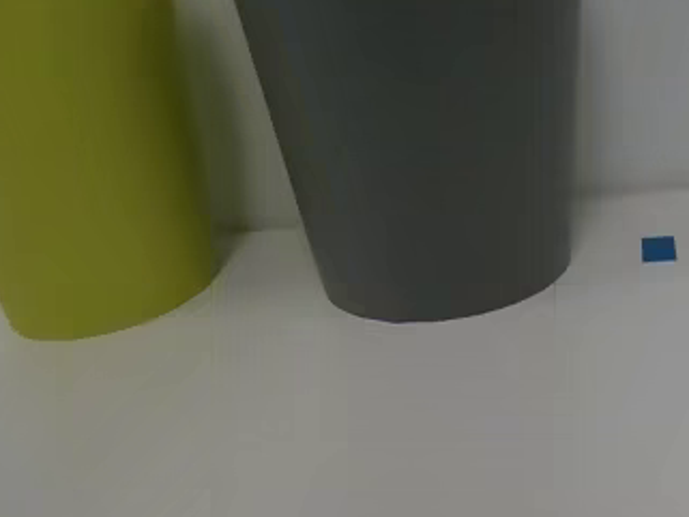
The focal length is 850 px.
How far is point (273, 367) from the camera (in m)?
0.473
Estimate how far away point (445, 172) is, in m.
0.438
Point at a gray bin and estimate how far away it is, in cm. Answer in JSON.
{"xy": [423, 76], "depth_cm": 41.1}
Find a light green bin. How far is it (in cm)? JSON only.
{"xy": [67, 149], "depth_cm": 49.7}
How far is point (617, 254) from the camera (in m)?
0.519
